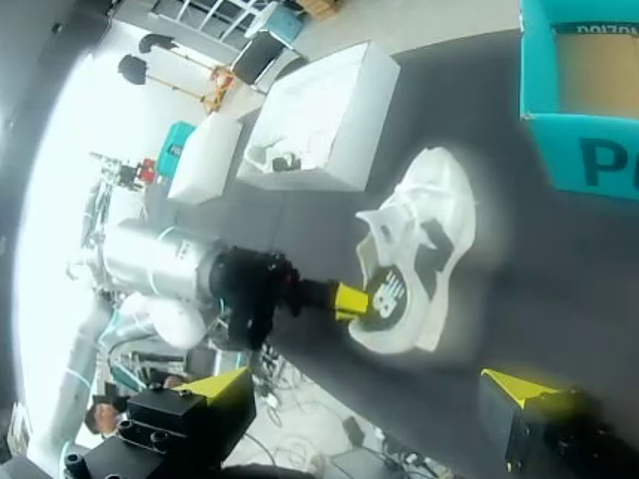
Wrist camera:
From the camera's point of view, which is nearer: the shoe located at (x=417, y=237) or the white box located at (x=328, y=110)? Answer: Of the two, the shoe located at (x=417, y=237) and the white box located at (x=328, y=110), the one nearest the camera is the shoe.
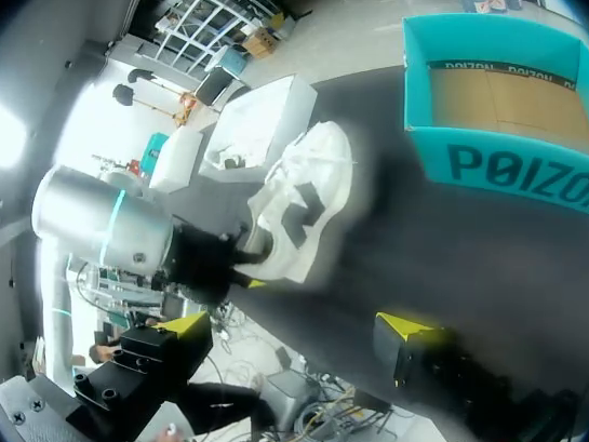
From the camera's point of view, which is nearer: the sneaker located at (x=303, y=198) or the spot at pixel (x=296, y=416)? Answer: Of the two, the sneaker located at (x=303, y=198) and the spot at pixel (x=296, y=416), the one nearest the camera is the sneaker located at (x=303, y=198).
